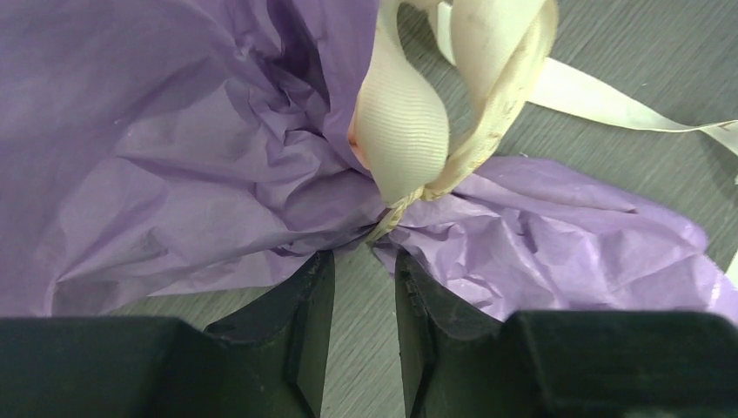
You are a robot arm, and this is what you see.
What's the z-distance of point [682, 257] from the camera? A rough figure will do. 6 in
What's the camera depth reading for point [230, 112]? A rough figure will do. 5 in
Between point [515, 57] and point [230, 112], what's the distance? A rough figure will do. 3 in
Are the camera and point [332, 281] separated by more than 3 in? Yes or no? yes
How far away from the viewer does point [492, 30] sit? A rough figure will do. 4 in
